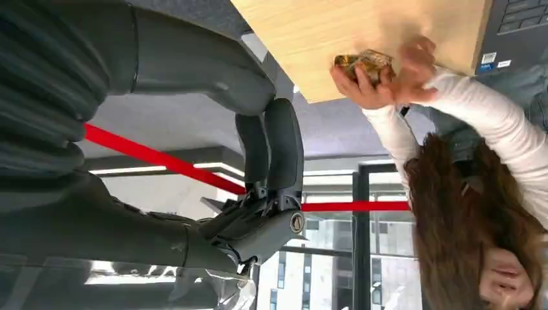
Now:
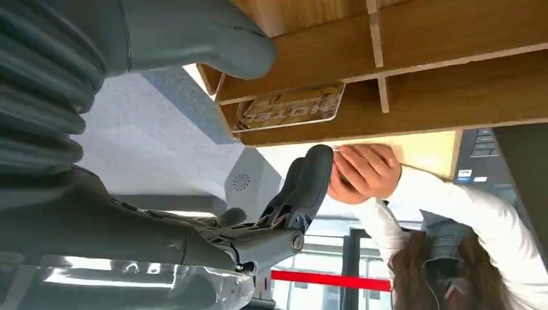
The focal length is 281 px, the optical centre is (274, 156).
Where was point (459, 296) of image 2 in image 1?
[474, 194]
